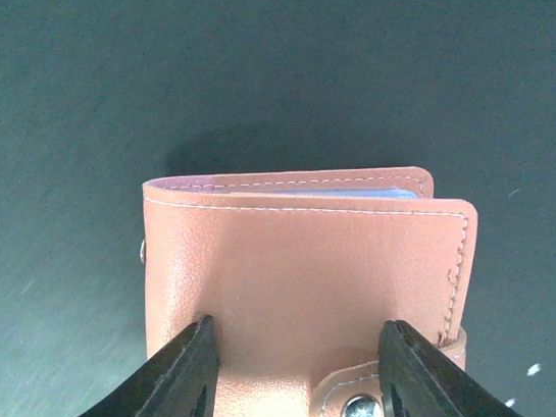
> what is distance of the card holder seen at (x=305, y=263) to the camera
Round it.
~4 in.
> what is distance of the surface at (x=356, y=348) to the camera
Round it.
~4 in.
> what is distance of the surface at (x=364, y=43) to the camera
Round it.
~4 in.
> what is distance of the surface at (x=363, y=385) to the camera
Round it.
~4 in.
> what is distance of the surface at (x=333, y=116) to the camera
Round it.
~4 in.
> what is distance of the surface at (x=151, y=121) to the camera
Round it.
~4 in.
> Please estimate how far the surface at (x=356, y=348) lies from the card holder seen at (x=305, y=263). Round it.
~1 in.
